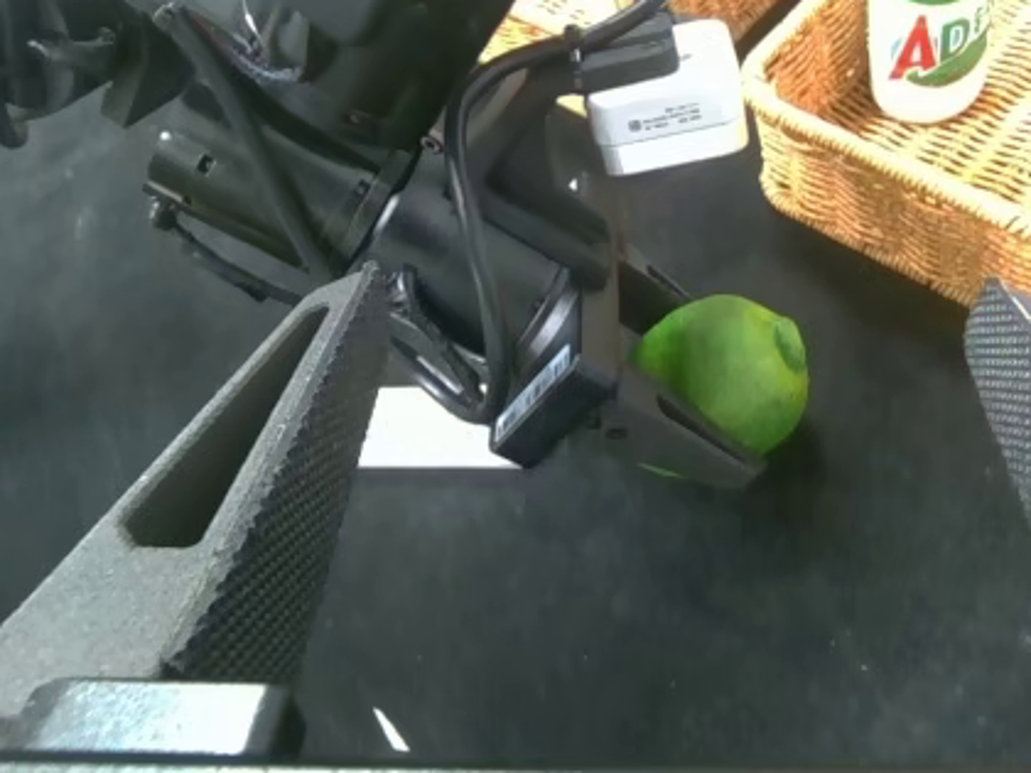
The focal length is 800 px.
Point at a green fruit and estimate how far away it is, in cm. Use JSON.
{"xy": [718, 354], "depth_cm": 27.9}
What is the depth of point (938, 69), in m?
0.340
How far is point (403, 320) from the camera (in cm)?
24.5
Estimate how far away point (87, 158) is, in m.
0.575
